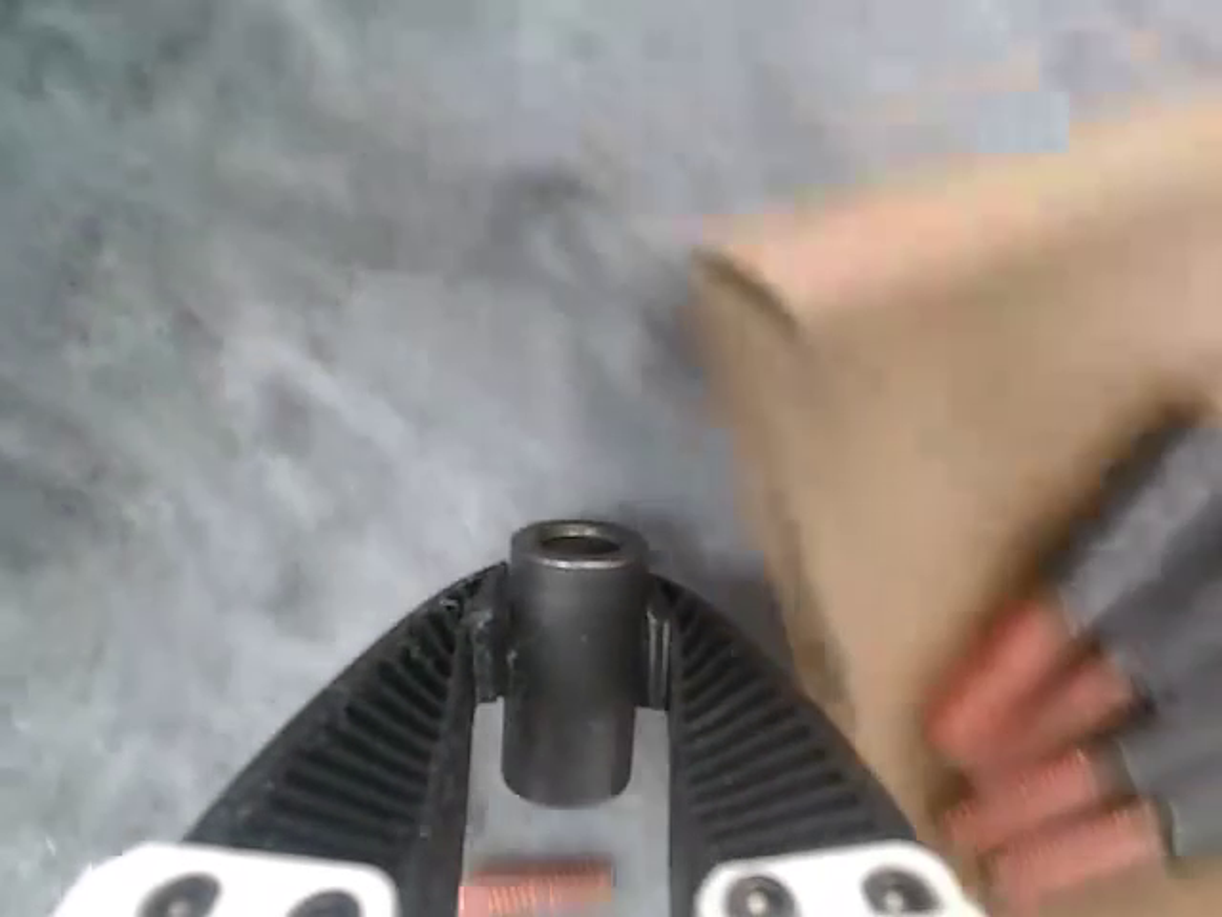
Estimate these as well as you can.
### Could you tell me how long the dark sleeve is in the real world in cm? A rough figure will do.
4

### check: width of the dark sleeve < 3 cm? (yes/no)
Yes

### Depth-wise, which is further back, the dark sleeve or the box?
box

